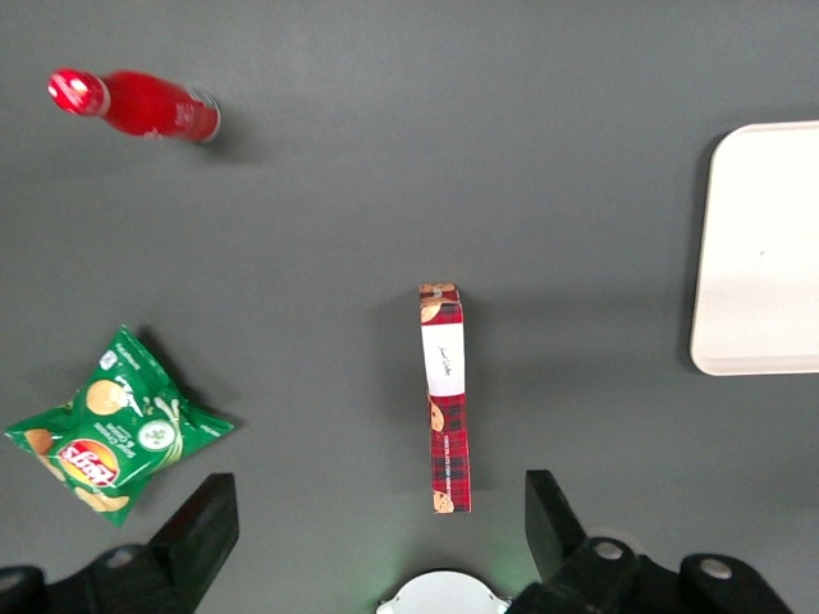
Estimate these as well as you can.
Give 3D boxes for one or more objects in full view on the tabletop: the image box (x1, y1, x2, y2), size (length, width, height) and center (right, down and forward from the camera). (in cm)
1. red bottle: [49, 69, 220, 142]; [4.7, 4.3, 18.0]; [-21.0, -17.0, 42.1] cm
2. red plaid cookie box: [420, 284, 471, 513]; [23.6, 4.2, 9.1]; [3.9, 9.5, 53.5] cm
3. green chip bag: [5, 326, 233, 526]; [18.4, 16.1, 7.2]; [-33.4, 14.1, 57.4] cm

